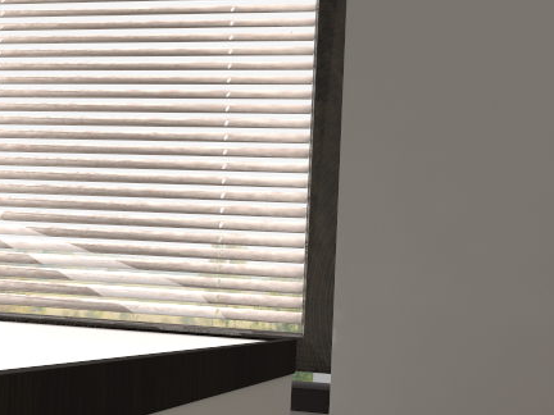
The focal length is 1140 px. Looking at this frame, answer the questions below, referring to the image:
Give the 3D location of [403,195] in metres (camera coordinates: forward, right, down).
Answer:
(2.34, 0.25, -0.03)

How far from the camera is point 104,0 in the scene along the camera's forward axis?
2811mm

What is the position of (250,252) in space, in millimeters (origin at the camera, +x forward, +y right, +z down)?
(2702, -63, 107)

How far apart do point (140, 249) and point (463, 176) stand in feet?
2.74

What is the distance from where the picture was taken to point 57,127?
12397 mm

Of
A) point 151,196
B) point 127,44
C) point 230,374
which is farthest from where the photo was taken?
point 127,44

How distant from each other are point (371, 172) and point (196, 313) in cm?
61

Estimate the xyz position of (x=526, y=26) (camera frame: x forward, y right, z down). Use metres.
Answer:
(2.32, 0.49, -0.36)

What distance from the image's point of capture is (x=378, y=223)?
2341 millimetres

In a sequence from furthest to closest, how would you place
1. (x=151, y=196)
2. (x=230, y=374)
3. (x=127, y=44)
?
(x=127, y=44) > (x=151, y=196) > (x=230, y=374)

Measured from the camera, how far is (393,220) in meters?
2.34

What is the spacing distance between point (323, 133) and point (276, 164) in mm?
144

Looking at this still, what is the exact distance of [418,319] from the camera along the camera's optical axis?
90.9 inches

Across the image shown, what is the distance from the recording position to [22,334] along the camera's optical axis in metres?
1.42

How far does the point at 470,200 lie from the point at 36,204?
1.09 meters

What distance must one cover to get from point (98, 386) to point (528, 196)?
5.02ft

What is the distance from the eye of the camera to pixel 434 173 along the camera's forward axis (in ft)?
7.65

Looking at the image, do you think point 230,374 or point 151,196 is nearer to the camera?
point 230,374

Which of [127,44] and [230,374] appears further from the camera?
[127,44]

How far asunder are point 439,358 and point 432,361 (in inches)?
0.6

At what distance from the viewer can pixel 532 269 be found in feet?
7.48

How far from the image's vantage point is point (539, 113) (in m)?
2.30
